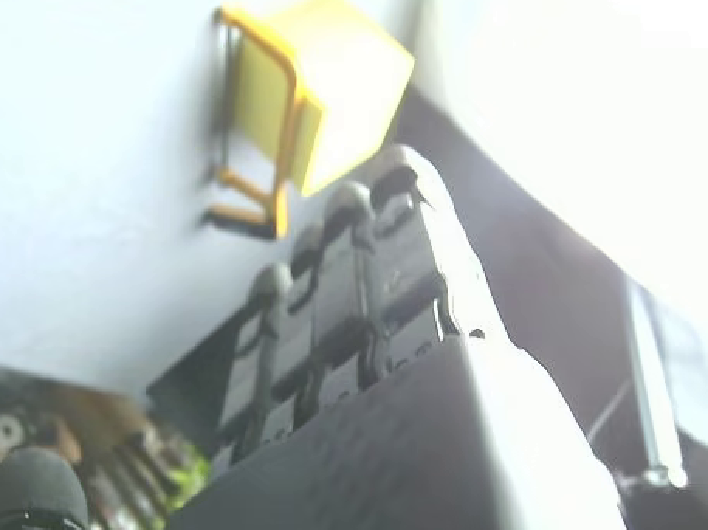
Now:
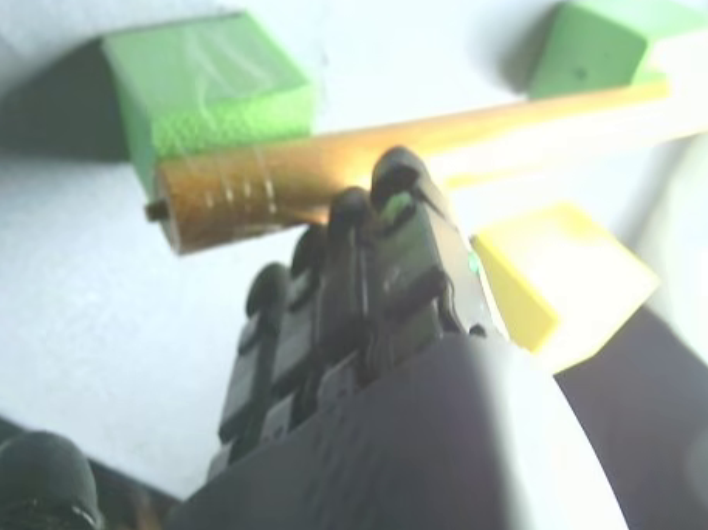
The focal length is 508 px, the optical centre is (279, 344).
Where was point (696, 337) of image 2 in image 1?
[469, 124]
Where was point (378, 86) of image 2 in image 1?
out of view
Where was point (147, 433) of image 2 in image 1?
out of view
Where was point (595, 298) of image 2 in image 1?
[356, 85]
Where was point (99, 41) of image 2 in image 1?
out of view
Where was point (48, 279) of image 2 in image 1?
out of view
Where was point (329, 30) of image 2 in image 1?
out of view
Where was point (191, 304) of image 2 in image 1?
out of view
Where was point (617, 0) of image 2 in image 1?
out of view
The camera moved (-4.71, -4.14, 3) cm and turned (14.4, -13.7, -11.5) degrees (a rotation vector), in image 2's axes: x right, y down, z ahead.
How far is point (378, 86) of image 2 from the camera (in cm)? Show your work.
In image 1: out of view, so can't triangulate
Estimated depth ≈ 26.5 cm
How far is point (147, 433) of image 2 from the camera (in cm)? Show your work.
In image 1: out of view, so can't triangulate
Estimated depth ≈ 43.9 cm
